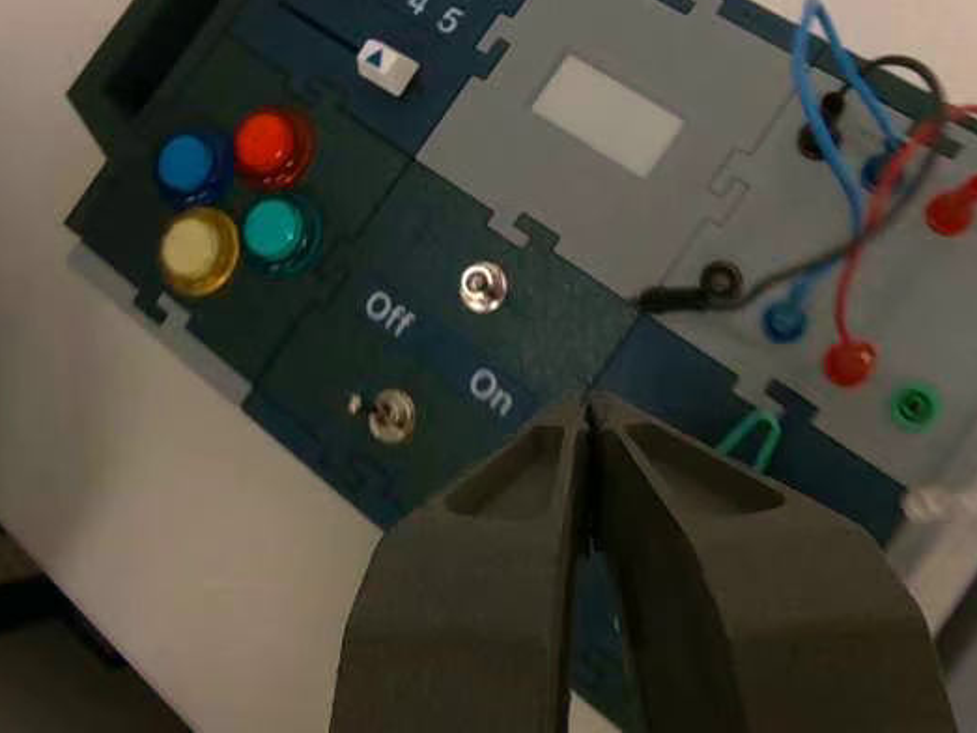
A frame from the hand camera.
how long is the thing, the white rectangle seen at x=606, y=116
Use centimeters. 5 cm
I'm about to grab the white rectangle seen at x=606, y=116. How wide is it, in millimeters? 24 mm
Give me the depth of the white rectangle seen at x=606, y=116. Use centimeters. 27 cm
